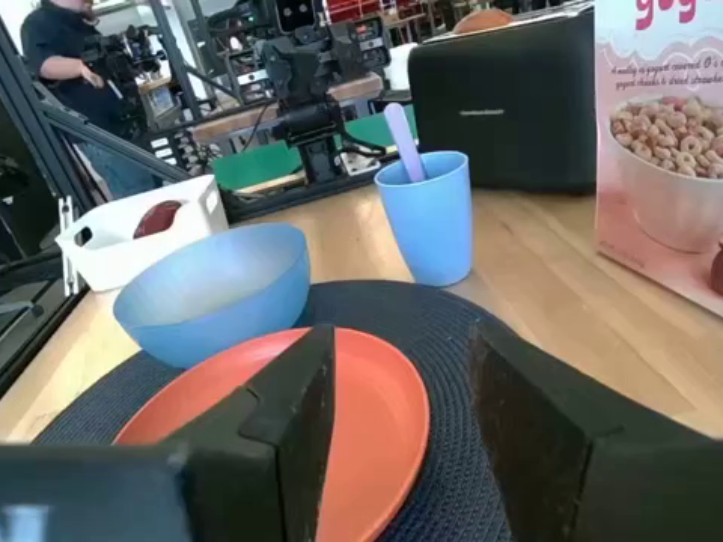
Q1. Before approaching the pink cereal box at pixel [716, 65], how far must I move horizontally and vertically to be lined up in cm? Answer in JSON. Positive means right and down.
A1. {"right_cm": 18.5, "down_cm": -6.6}

Q2. What is the fingertip distance to the small blue cup at pixel [428, 205] in cm? Answer in JSON.
A2. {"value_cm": 28.7}

Q3. What's the remaining forward stroke to the pink cereal box at pixel [716, 65] in cm? Answer in JSON.
A3. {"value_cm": 18.2}

